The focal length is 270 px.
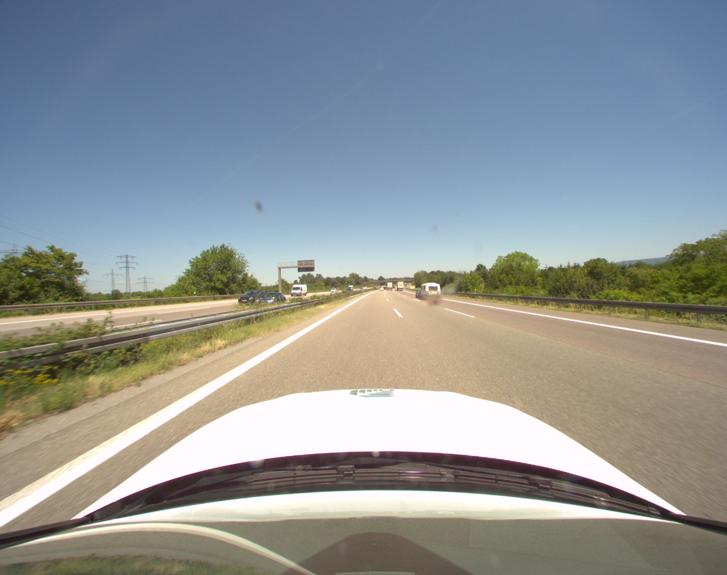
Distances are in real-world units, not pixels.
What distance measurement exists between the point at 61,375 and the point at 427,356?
6418 millimetres

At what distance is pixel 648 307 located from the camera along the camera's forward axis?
12.4m

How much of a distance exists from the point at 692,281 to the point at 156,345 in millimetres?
23936

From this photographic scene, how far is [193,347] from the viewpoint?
6.90 m

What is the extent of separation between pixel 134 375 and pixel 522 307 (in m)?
21.8

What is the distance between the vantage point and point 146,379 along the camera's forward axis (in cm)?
477

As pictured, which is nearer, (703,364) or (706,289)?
(703,364)

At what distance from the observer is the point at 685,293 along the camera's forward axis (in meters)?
14.6

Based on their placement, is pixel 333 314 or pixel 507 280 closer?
pixel 333 314

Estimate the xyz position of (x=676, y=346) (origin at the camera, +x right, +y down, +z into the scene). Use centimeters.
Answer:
(768, 149, 678)

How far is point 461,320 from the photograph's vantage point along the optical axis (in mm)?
12436

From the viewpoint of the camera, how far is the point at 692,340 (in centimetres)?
756

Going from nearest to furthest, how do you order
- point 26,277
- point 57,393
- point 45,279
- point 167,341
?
point 57,393 < point 167,341 < point 26,277 < point 45,279

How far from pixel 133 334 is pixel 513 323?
12337mm

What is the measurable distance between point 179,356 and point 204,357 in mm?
513

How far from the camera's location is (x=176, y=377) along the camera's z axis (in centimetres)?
481

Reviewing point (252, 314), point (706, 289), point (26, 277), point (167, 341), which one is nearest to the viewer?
point (167, 341)

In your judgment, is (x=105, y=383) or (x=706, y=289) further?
(x=706, y=289)

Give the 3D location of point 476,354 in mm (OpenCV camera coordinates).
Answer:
(2458, 1532, 6187)

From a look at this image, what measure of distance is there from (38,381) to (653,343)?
42.3 feet

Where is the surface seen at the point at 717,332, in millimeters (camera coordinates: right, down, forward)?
(11407, 1485, 8885)

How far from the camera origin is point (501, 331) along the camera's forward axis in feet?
30.6

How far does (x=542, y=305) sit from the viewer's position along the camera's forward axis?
21401 millimetres
